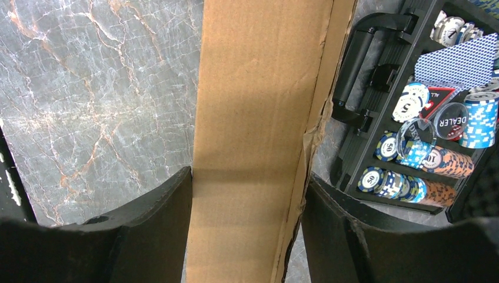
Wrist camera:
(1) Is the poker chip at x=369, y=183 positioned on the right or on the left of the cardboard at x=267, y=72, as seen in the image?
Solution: Right.
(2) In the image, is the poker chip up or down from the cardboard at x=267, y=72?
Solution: Down.
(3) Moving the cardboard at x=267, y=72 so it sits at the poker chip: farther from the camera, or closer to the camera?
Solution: Farther.
